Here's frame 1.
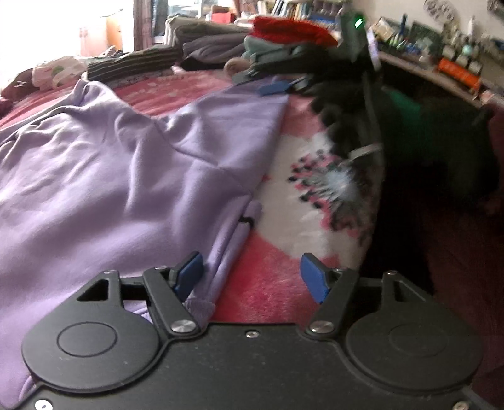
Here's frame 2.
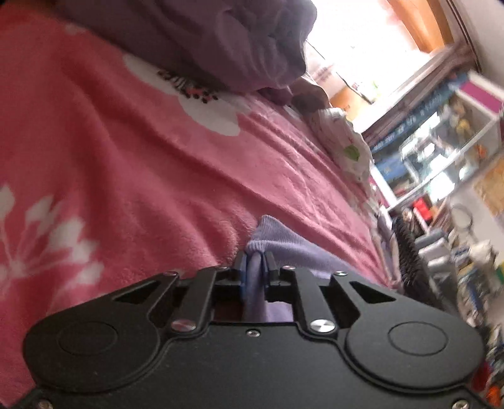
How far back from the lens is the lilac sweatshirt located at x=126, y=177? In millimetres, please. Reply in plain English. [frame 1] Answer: Estimated at 195 mm.
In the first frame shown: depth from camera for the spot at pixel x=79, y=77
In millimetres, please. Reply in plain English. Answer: Around 514 mm.
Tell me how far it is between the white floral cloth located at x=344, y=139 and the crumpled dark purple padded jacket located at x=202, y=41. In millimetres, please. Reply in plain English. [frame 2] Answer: Looks like 463 mm.
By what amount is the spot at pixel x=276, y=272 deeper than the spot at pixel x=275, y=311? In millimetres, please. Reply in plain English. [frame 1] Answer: By about 22 mm.
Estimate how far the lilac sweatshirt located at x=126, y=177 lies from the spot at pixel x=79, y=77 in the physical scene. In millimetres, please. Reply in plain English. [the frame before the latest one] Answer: Estimated: 663 mm.
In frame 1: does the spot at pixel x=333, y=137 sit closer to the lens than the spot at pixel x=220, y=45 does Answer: yes
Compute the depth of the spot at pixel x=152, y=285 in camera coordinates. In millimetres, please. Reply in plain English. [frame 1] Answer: 83 mm.
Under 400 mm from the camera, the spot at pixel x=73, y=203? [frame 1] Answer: yes
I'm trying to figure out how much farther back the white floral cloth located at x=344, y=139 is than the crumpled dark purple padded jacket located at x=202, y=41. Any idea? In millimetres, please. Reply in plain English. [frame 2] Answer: Roughly 340 mm.
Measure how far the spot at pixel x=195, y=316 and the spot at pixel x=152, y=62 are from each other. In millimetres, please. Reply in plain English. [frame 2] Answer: Just about 302 mm.
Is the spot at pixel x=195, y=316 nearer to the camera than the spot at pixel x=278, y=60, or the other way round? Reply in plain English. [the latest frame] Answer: The nearer one is the spot at pixel x=195, y=316.
